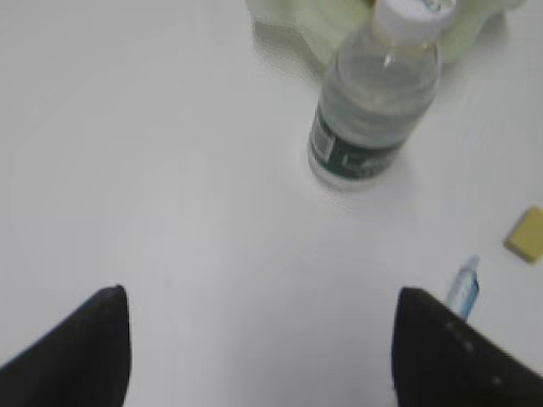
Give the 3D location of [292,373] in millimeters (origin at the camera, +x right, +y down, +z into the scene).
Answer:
(13, 105, 336)

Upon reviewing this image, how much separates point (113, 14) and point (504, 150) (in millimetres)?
314

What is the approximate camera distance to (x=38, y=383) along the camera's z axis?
0.079 m

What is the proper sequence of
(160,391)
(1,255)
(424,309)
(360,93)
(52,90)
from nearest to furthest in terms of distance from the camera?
1. (424,309)
2. (360,93)
3. (160,391)
4. (1,255)
5. (52,90)

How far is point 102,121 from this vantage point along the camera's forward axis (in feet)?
1.274

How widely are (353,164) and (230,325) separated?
0.128m

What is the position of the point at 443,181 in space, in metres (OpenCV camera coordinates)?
(0.119, -0.015, 0.378)

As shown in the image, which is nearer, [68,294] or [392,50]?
[392,50]

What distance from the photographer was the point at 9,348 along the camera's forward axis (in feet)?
1.102

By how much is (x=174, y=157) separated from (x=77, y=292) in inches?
4.41

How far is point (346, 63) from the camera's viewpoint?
266 millimetres

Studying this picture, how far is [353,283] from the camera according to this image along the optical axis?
0.354 metres

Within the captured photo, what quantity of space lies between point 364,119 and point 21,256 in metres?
0.242

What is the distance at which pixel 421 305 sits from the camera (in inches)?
4.26

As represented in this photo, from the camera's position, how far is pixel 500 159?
385 millimetres

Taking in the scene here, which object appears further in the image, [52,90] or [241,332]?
[52,90]

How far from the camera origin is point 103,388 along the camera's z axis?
4.05 inches

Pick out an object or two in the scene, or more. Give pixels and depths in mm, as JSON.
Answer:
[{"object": "eraser", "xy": [533, 234], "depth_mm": 356}, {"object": "bottle", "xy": [373, 104], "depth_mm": 270}]
